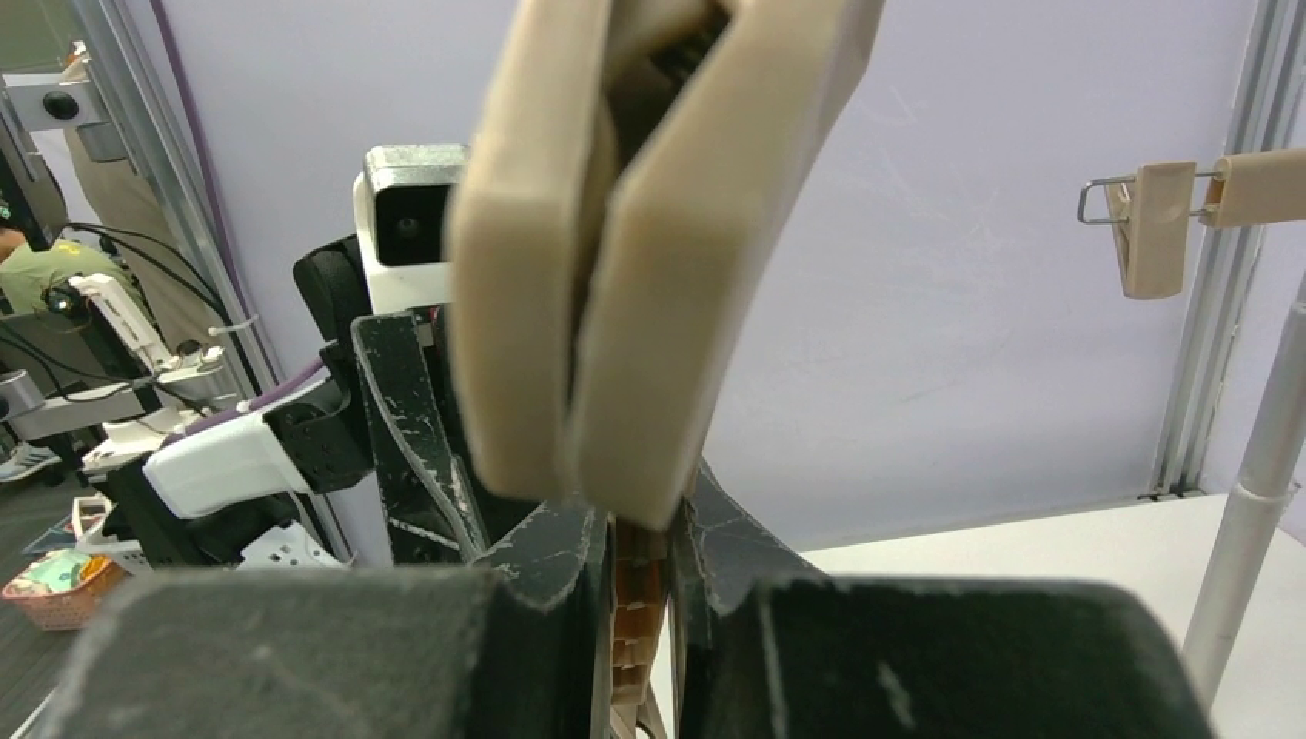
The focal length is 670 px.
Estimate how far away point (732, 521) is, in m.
0.09
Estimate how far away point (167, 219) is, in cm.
61.9
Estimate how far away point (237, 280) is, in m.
0.67
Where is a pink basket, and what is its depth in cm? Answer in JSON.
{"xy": [60, 611], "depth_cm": 189.5}
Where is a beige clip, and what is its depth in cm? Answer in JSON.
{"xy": [1149, 200], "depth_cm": 25.6}
